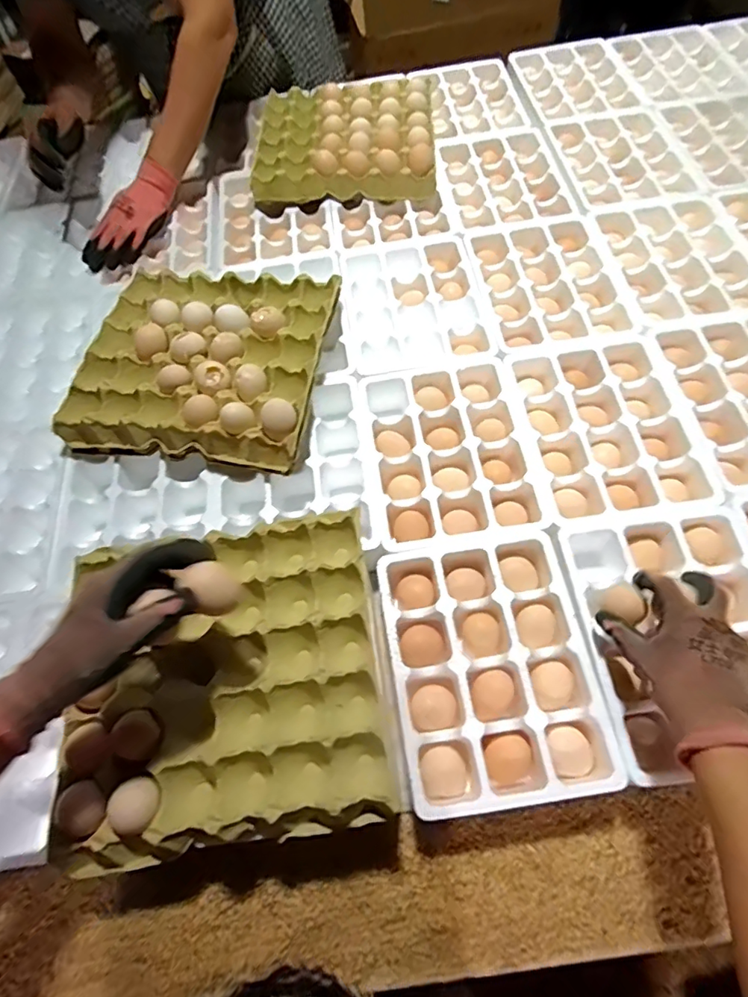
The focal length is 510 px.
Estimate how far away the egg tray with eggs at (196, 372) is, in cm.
65.3
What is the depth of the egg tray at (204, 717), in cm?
47.6
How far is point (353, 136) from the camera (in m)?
0.838
